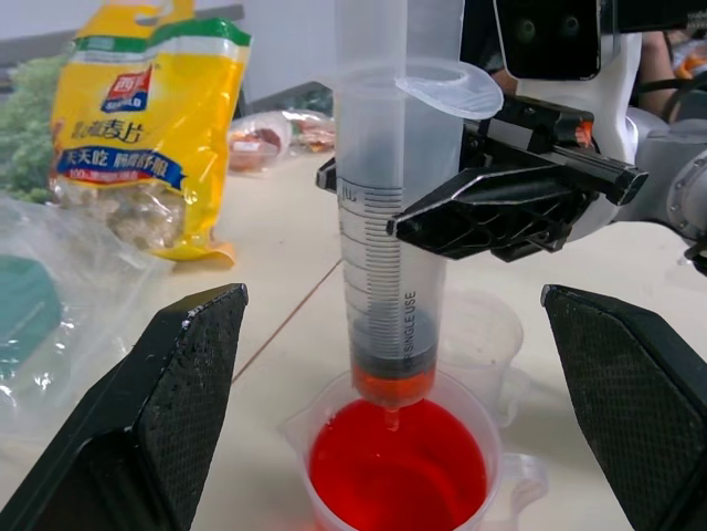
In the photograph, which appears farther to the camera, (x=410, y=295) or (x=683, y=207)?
(x=683, y=207)

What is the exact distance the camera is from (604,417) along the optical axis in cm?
7.8

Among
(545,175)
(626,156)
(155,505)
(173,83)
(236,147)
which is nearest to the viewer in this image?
(155,505)

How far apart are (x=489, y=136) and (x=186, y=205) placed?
0.353m

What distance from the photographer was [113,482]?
0.184ft

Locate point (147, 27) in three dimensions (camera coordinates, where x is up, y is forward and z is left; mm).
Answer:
(269, 488, 230)

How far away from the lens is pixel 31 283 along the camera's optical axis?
0.345 meters

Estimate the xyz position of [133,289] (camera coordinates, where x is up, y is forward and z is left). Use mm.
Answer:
(-21, 384, 192)

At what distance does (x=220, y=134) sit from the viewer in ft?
1.501

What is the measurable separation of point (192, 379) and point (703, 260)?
29.1cm

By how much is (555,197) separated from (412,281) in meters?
0.051

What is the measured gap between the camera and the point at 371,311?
0.154 m

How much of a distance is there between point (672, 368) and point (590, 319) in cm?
2.0

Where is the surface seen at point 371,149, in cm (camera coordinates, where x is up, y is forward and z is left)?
(3.3, 12.4, -0.6)

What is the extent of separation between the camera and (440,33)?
0.115 metres

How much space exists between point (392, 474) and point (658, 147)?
0.207 meters

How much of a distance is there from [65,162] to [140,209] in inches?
3.86

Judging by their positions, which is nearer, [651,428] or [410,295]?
[651,428]

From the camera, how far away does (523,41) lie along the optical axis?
166 millimetres

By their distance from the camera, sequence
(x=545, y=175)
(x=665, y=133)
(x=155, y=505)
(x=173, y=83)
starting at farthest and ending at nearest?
(x=173, y=83), (x=665, y=133), (x=545, y=175), (x=155, y=505)

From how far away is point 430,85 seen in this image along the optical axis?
4.54 inches

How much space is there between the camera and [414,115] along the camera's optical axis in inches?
4.68

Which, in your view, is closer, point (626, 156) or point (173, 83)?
point (626, 156)
